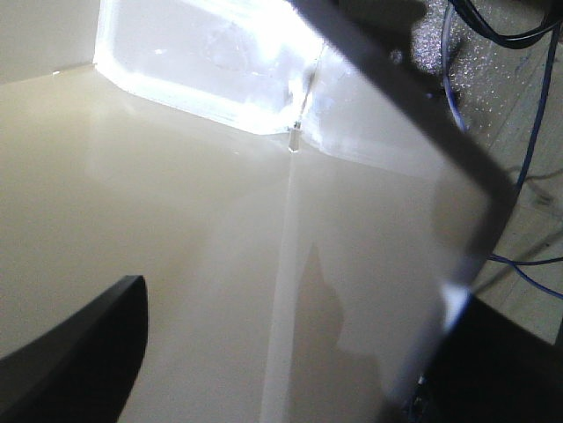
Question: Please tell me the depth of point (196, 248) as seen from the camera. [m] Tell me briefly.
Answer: Somewhere near 0.289 meters.

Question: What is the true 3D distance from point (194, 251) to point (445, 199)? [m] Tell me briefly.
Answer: Looks like 0.213 meters.

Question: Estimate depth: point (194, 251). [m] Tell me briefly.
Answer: 0.286 meters or so.

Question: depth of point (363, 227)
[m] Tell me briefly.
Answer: The depth is 0.160 meters.

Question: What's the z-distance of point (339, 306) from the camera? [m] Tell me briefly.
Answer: Estimated at 0.169 meters.

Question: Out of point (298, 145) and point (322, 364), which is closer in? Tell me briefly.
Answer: Should be point (322, 364).

